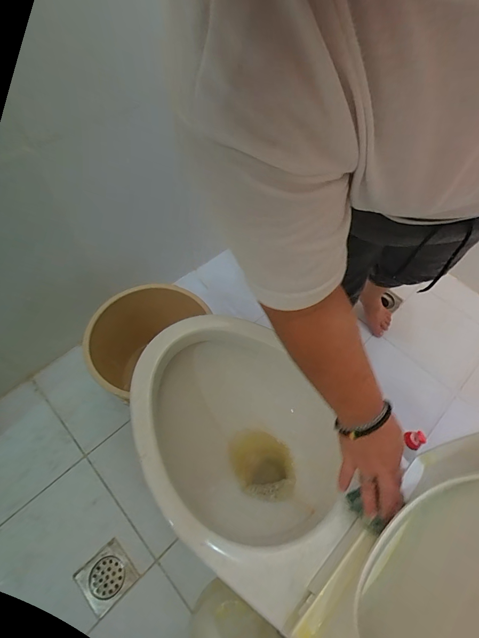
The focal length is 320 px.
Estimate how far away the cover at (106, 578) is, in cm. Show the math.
Opposite edges: (85, 598), (129, 557)
Actual span ≈ 13.1 cm
Span in the image = √((129 − 85)² + (598 − 557)²) = 60 px
Distance = focal length × actual span ÷ span in the image = 320 × 13.1 ÷ 60 = 69.9 cm
